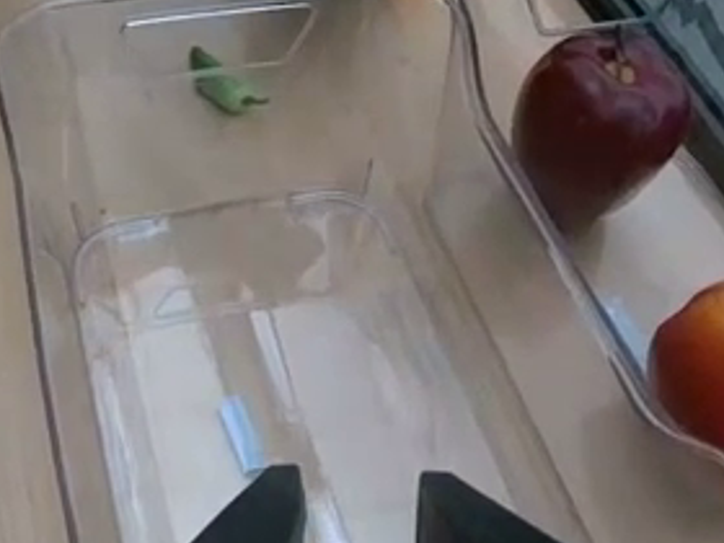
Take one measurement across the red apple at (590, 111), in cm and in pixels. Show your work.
True size ≈ 6.7 cm
Edges: (546, 52), (644, 182)
Size in pixels = √((644 - 546)² + (182 - 52)²) = 163 px
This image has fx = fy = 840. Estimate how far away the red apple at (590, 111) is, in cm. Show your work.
Distance from the camera = focal length × true size / size in pixels = 840 × 6.7 / 163 = 34.5 cm
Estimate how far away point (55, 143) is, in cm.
39.9
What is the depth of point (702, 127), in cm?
42.8
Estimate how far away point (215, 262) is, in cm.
37.2
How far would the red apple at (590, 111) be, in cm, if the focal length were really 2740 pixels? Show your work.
Distance from the camera = focal length × true size / size in pixels = 2740 × 6.7 / 163 = 112.6 cm
